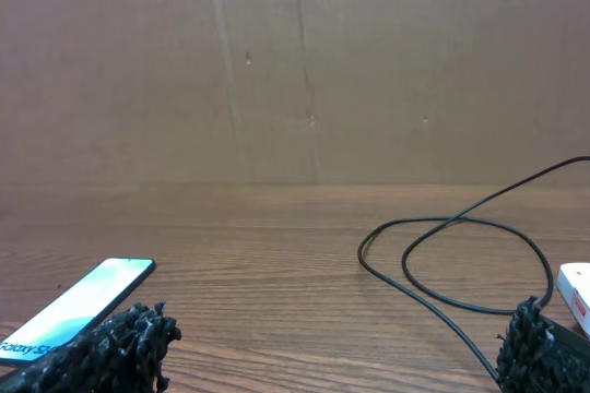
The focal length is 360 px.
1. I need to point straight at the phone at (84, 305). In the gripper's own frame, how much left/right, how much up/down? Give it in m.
Left 0.280 metres and down 0.199 metres
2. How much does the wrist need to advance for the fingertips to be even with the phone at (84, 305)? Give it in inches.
8.9 inches
